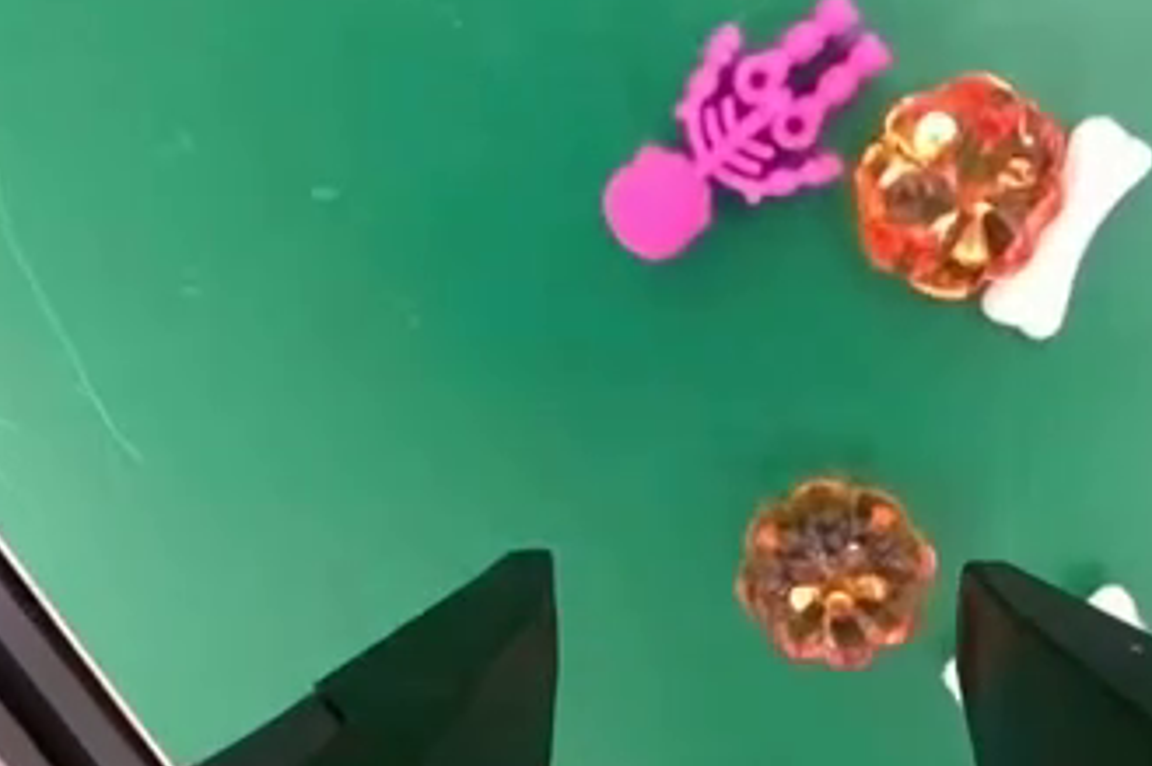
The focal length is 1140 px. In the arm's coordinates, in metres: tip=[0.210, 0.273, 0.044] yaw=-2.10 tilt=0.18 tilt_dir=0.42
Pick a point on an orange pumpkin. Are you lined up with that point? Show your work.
Orange pumpkin: at (835, 571)
Where the gripper would land: (779, 547)
Gap right in the picture ≈ 0.006 m
Gap up in the picture ≈ -0.002 m
Picture right, in the arm's axes = (cos(yaw), sin(yaw)) = (cos(-2.10), sin(-2.10)) = (-0.505, -0.863)
Picture up, in the arm's axes = (-sin(yaw), cos(yaw)) = (0.863, -0.505)
Move = gap right × picture right + gap up × picture up = 0.006 × (-0.505, -0.863) + (-0.002) × (0.863, -0.505) = (-0.005, -0.004) m
Goal = tip + move = (0.210, 0.273) + (-0.005, -0.004) = (0.205, 0.269) m
Length of the move = √((-0.005)² + (-0.004)²) = 0.006 m
Lined up (within 0.02 m)? 0.006 < 0.02, so yes
